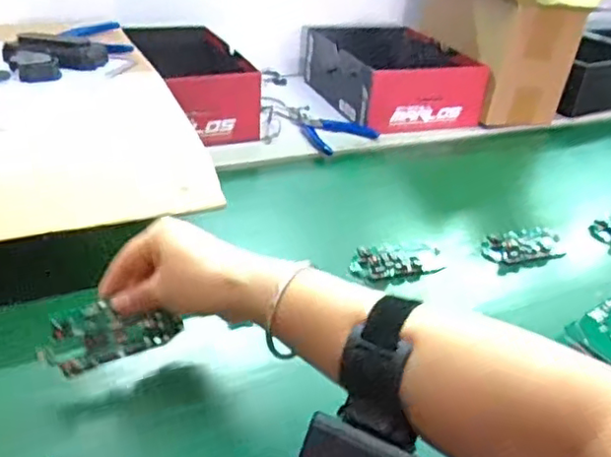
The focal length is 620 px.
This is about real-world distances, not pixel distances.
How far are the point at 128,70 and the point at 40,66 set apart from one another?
3.71 inches

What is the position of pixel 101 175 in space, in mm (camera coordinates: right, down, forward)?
(-185, -48, 562)

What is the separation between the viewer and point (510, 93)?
0.871 meters

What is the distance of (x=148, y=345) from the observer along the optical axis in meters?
0.443

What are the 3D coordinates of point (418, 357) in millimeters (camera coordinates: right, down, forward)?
(58, 66, 316)

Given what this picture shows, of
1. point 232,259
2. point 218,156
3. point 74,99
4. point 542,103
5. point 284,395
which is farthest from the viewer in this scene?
point 542,103

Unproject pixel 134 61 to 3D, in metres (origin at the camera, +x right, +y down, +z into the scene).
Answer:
(-0.195, -0.190, 0.703)

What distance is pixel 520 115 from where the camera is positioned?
2.959 feet

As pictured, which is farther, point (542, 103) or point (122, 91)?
point (542, 103)

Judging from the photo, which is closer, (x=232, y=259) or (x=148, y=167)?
(x=232, y=259)

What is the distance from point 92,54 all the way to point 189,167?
220 millimetres

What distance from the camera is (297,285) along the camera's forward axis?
1.179ft

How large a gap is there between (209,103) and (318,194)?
275mm

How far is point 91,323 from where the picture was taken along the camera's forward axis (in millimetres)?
436

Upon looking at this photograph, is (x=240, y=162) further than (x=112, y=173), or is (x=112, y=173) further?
(x=240, y=162)

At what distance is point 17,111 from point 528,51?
63.7 cm

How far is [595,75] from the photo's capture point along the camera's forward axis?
849mm

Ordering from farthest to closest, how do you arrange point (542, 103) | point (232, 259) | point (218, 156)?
1. point (542, 103)
2. point (218, 156)
3. point (232, 259)

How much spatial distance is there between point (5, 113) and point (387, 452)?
1.587ft

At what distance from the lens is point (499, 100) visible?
87.8cm

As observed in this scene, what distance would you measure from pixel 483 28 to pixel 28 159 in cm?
59.9

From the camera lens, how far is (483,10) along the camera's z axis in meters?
0.819

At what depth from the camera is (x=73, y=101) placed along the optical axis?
24.33 inches
